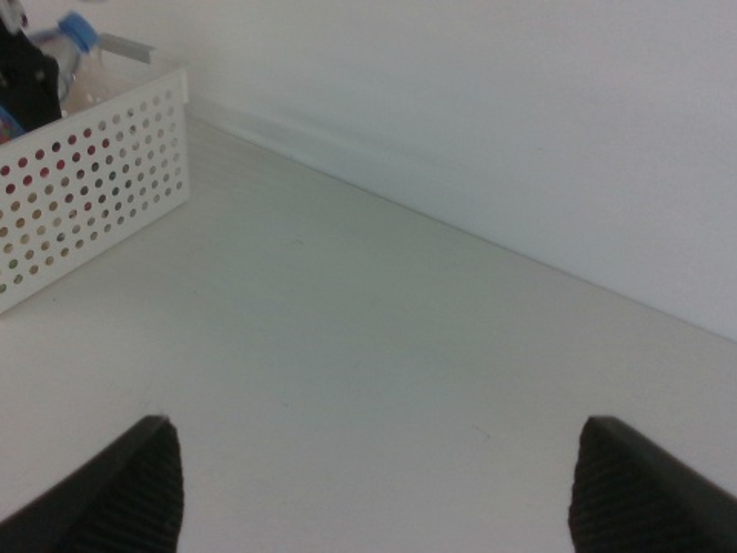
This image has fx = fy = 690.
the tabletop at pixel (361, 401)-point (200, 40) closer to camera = tabletop at pixel (361, 401)
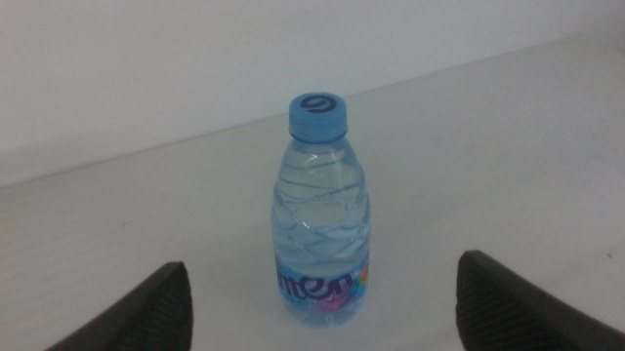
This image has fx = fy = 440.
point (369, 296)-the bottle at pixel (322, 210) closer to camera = bottle at pixel (322, 210)
